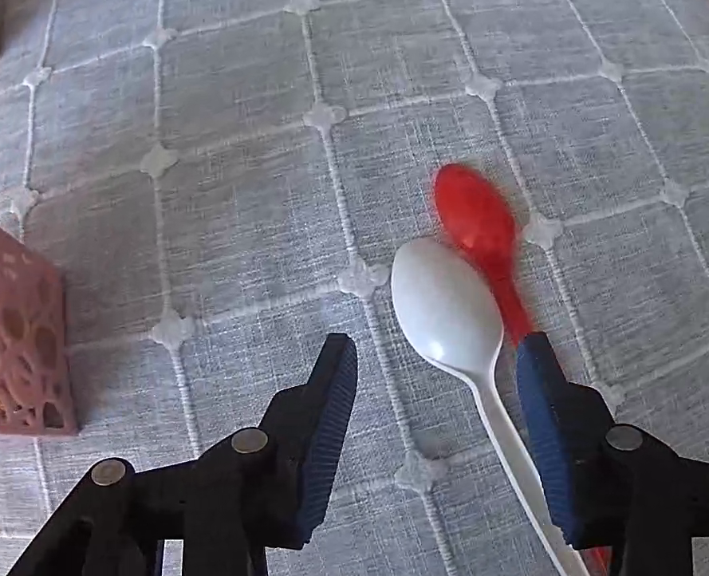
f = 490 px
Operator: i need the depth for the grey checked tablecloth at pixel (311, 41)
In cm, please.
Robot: Roughly 20.6 cm from the viewpoint.
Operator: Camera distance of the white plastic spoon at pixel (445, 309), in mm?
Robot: It's 166 mm away.
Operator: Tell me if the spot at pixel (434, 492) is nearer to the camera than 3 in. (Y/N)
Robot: N
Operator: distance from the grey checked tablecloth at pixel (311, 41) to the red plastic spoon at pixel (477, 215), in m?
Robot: ~0.113 m
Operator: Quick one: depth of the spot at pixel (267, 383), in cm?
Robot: 16.9 cm, roughly.
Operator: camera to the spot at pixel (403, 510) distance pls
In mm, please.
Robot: 156 mm from the camera.
